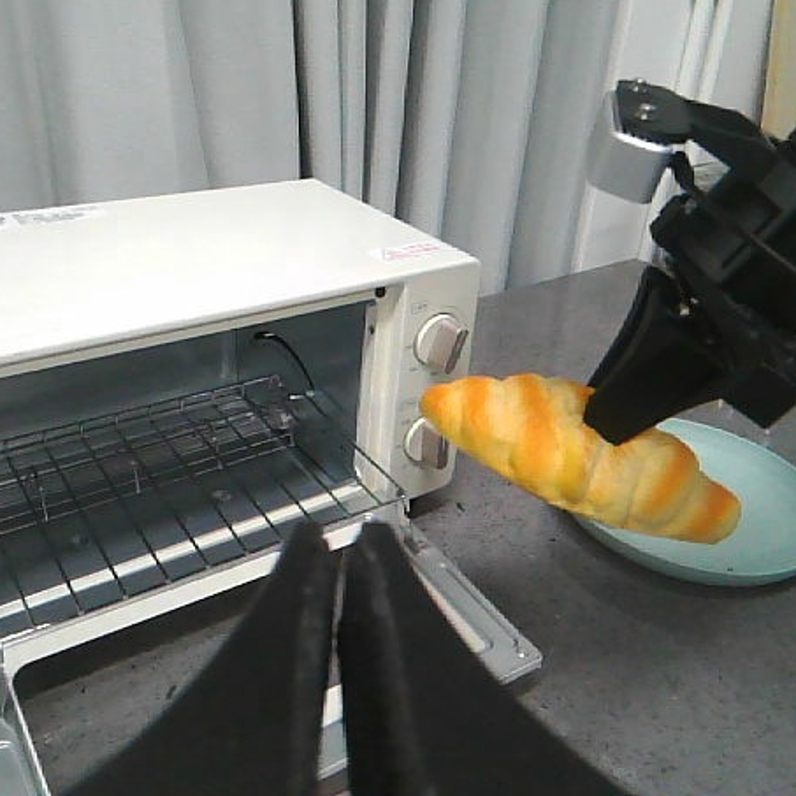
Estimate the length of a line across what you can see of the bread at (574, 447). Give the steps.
Physical span: about 13.8 cm
Opposite edges: (457, 379), (724, 535)
Apparent span = sqrt((724 - 457)^2 + (535 - 379)^2) = 309 px
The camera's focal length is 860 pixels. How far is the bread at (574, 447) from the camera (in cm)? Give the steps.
Distance from the camera = focal length * physical span / apparent span = 860 * 13.8 / 309 = 38.4 cm
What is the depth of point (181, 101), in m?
0.711
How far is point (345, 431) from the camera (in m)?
0.604
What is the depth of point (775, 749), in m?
0.473
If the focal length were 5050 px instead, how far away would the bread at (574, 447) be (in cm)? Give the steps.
Distance from the camera = focal length * physical span / apparent span = 5050 * 13.8 / 309 = 225.5 cm
